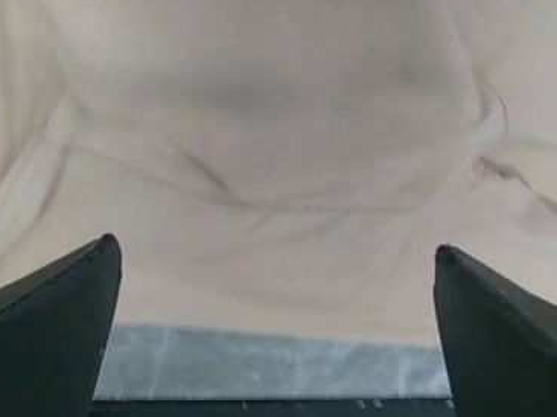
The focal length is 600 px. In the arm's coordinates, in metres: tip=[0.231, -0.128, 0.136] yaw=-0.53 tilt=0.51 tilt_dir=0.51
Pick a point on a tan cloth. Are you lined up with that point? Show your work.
Tan cloth: pixel (289, 67)
Going straight down, the gripper lands at: (212, 109)
Error right in the picture ≈ 0.032 m
Error up in the picture ≈ 0.017 m
Picture right, in the arm's axes = (cos(yaw), sin(yaw)) = (cos(-0.53), sin(-0.53)) = (0.863, -0.506)
Picture up, in the arm's axes = (-sin(yaw), cos(yaw)) = (0.506, 0.863)
Move = error right · picture right + error up · picture up = 0.032 · (0.863, -0.506) + 0.017 · (0.506, 0.863) = (0.036, -0.002) m
Goal = tip + move = (0.231, -0.128) + (0.036, -0.002) = (0.267, -0.130) m
Distance to move = √(0.036² + (-0.002)²) = 0.036 m
Lined up (within 0.02 m)? 0.036 ≥ 0.02, so no
